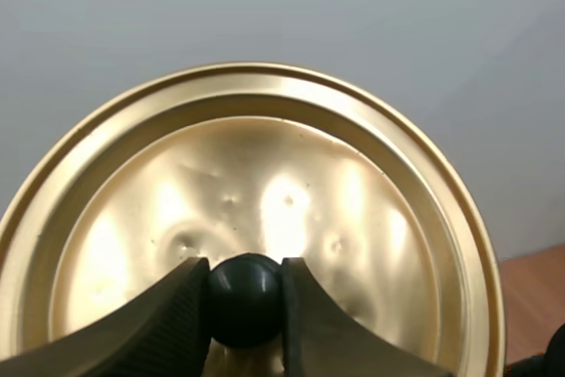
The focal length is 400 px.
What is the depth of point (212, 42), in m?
0.347
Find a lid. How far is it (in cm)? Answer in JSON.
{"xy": [218, 162], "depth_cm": 15.3}
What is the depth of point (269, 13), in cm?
34.6
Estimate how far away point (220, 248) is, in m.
0.146
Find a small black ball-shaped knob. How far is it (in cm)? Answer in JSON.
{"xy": [246, 283], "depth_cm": 11.6}
